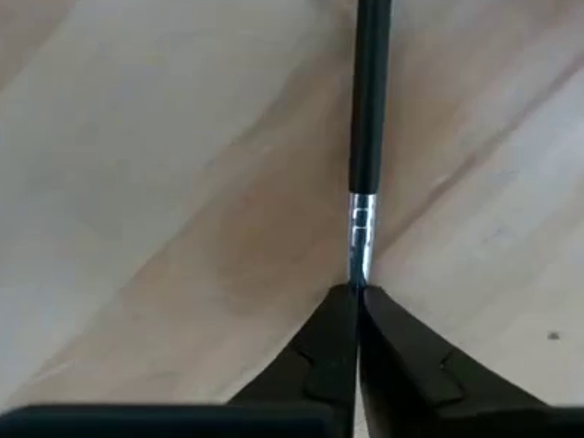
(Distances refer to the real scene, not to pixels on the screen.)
What's the straight distance from the spot at [99, 59] over to the spot at [577, 210]? Tell me briefly.
Estimated: 9.6 cm.
Please identify which of the spot at [410, 336] and the spot at [22, 272] is nearest the camera. Tell me briefly.
Pretty sure it's the spot at [410, 336].
What's the depth to the spot at [99, 59]? Tell me briefly.
The depth is 8.9 cm.
